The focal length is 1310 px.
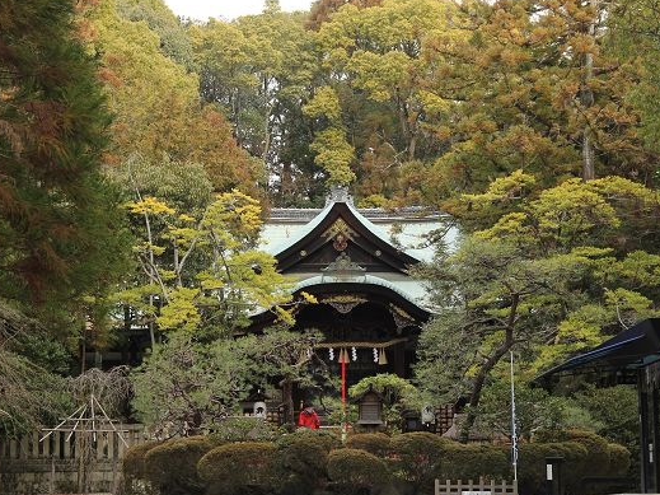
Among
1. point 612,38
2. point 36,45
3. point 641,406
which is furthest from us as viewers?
point 612,38

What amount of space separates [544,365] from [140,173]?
1236 centimetres

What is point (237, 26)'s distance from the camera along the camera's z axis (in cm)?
5609

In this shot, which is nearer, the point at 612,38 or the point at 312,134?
the point at 612,38

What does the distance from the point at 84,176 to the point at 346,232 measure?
767 inches

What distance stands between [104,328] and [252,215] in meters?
11.0

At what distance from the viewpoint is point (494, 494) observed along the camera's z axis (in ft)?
60.6

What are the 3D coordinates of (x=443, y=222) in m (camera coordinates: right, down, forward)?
(2.83, -0.64, 33.03)

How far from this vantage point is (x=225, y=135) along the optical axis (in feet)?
131

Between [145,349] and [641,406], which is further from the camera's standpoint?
[145,349]

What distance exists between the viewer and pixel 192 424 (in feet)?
79.7

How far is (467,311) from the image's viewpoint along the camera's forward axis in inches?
954

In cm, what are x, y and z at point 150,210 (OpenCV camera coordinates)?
(-411, -85, 2997)

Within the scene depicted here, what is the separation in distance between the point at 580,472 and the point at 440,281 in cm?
485

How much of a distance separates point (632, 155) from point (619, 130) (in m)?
1.48

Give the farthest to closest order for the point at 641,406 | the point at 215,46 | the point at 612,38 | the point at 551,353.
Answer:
the point at 215,46
the point at 612,38
the point at 551,353
the point at 641,406

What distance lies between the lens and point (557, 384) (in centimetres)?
2649

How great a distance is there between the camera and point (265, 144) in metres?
54.5

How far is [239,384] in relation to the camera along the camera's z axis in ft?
83.4

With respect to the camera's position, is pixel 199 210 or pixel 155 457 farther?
pixel 199 210

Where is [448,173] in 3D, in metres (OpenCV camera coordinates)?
(2.98, -1.86, 33.25)

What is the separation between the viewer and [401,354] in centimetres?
3342

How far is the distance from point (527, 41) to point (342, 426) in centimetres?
1123
